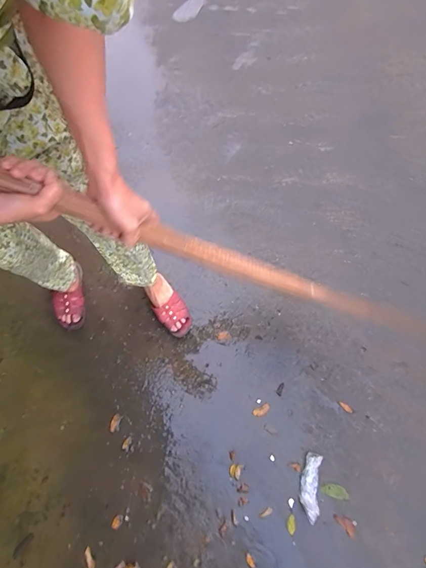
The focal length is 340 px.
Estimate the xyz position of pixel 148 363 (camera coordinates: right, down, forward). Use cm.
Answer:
(-20.7, 25.8, 111.3)

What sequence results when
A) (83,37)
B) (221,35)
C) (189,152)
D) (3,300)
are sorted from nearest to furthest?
(83,37)
(3,300)
(189,152)
(221,35)

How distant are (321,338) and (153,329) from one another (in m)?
0.561

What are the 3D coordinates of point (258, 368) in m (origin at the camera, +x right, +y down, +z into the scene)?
(0.149, 0.277, 1.123)

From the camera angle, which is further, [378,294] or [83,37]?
[378,294]

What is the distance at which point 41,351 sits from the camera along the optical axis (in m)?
1.144

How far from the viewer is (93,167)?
1.429 feet

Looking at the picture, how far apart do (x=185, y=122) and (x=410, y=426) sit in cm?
135.1

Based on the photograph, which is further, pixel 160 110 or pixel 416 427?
pixel 160 110

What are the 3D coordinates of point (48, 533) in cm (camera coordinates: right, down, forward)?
(-47.2, 71.8, 98.9)

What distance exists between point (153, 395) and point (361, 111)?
1.392 meters

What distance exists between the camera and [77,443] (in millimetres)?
1051

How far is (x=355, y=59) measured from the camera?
1.551m

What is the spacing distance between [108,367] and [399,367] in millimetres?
946

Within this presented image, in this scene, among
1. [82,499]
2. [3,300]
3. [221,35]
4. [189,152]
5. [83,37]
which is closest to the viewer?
[83,37]

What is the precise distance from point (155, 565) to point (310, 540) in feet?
1.454

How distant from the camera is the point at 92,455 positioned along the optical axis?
40.79 inches

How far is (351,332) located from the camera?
115.2 centimetres

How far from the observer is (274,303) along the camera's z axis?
1182mm

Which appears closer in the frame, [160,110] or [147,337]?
[147,337]

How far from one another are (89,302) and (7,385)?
0.361m

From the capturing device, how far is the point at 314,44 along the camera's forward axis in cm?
151.5

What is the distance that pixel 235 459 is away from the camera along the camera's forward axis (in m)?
1.040
